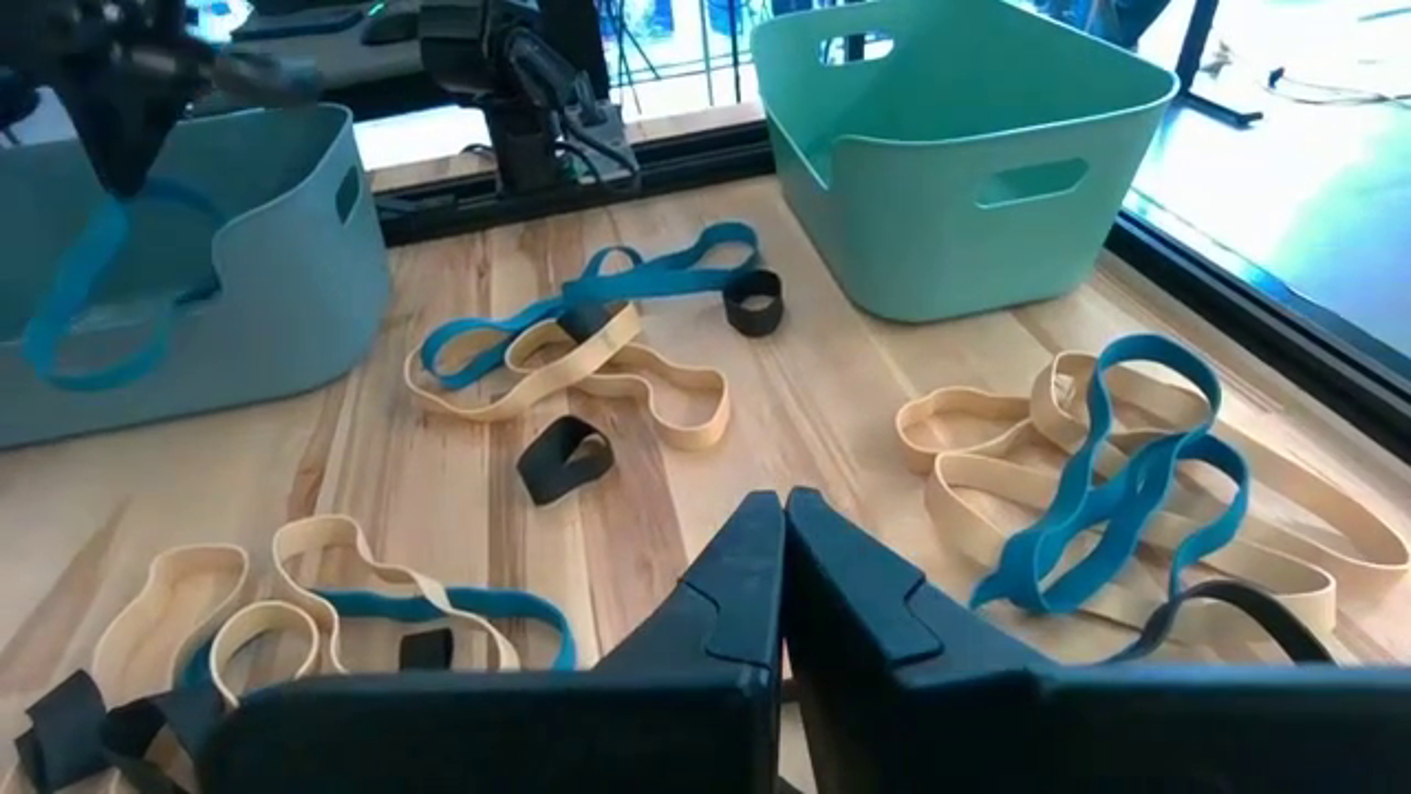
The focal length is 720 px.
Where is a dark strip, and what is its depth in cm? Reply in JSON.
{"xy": [556, 473], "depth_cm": 34.2}
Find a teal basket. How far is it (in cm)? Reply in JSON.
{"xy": [962, 144], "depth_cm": 33.2}
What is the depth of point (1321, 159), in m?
2.33
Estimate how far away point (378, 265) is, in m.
0.47
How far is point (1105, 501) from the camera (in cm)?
29.5
